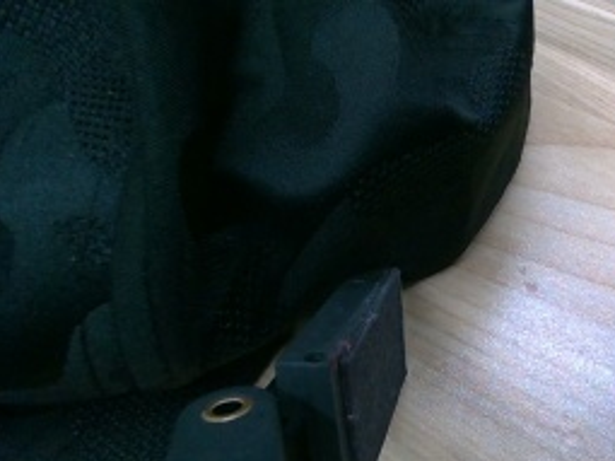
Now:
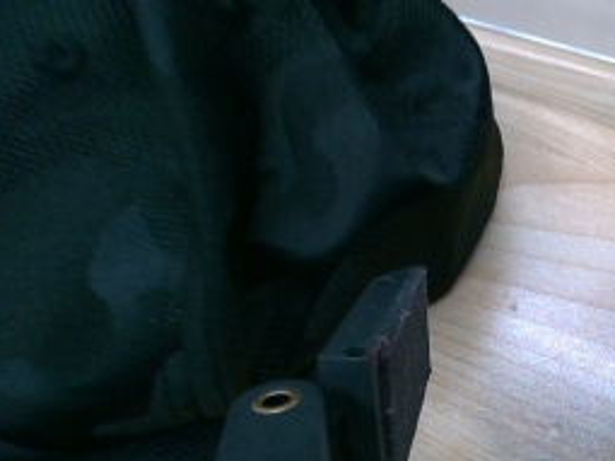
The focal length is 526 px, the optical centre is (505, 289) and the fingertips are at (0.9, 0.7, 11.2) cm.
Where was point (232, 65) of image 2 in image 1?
out of view
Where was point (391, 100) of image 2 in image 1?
[412, 16]
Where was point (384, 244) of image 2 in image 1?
[391, 194]
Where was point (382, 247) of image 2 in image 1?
[388, 194]
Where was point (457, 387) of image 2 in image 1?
[459, 376]
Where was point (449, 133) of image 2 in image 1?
[483, 63]
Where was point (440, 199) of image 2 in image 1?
[466, 141]
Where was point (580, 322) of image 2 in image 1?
[610, 311]
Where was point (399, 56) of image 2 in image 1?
out of view
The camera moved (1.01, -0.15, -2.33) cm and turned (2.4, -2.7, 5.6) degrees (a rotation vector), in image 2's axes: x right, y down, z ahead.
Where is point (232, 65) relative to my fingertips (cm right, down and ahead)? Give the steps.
Same point in image 1: out of view, so can't triangulate
Estimated depth ≈ 10.6 cm
Right of the camera = (x − centre x) × depth / focal length = (232 − 505) × 10.6 / 526 = -5.5 cm
Down from the camera = (y − centre y) × depth / focal length = (65 − 289) × 10.6 / 526 = -4.5 cm
Offset = (right, down, depth) − fingertips = (-5.5, -4.5, 10.6) − (0.9, 0.7, 11.2) = (-6.4, -5.2, -0.6) cm
Between the fingers? no
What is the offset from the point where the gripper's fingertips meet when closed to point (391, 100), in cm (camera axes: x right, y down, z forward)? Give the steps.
Same point in image 1: (412, 16)
Lens distortion: small
With the camera's turn undone = (412, 16) rotated by (-2.4, 2.7, -5.6) degrees = (415, 54)
Parallax in y = 54 − 100 = -46 px
Pixels from centre = 54 − 289 = -235 px
Depth = (focal length × move down − pixels from centre × move ahead) / parallax = (526 × (-0.15) − (-235) × (-2.33)) / (-46) = (-78.9 − 547.55) / (-46) = -626.45 / (-46) = 13.6 cm
Right of the camera = (x − centre x) × depth / focal length = (391 − 505) × 13.6 / 526 = -2.9 cm
Down from the camera = (y − centre y) × depth / focal length = (100 − 289) × 13.6 / 526 = -4.9 cm
Offset = (right, down, depth) − fingertips = (-2.9, -4.9, 13.6) − (0.9, 0.7, 11.2) = (-3.8, -5.6, 2.4) cm
Between the fingers? no
